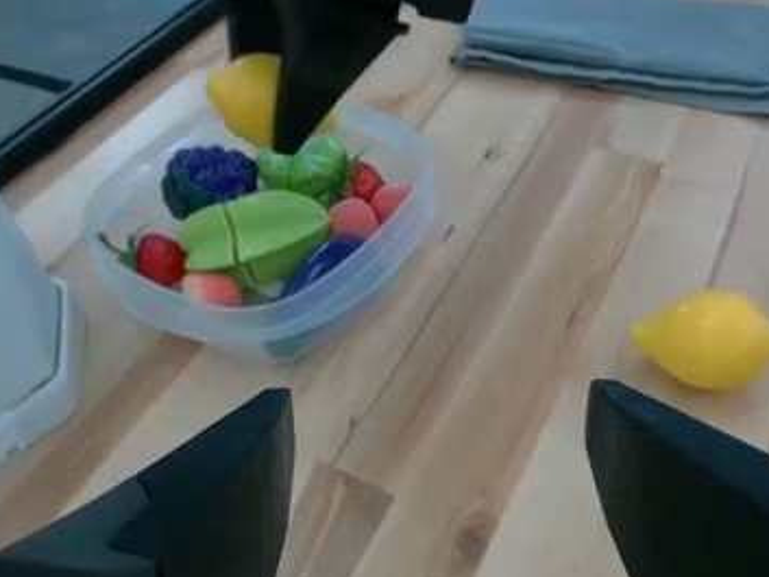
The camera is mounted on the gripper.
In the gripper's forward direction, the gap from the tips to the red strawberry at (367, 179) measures 298 millimetres.
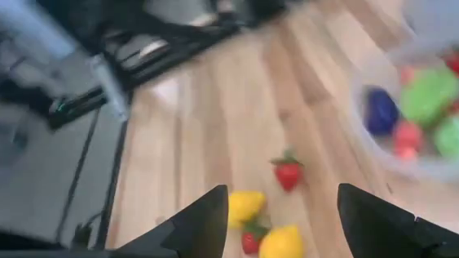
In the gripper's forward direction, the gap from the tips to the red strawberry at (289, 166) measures 193 millimetres.
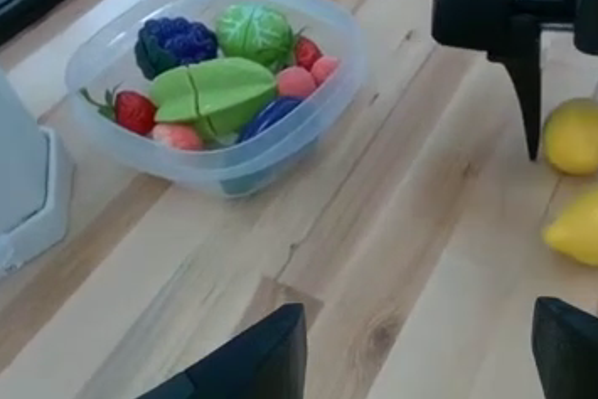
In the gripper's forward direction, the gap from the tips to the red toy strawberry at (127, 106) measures 255 millimetres.
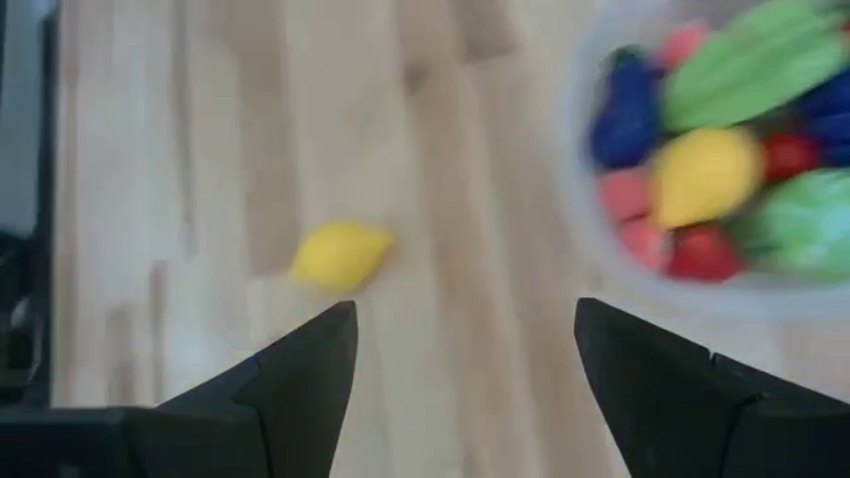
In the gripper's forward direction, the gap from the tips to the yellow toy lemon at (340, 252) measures 140 millimetres.
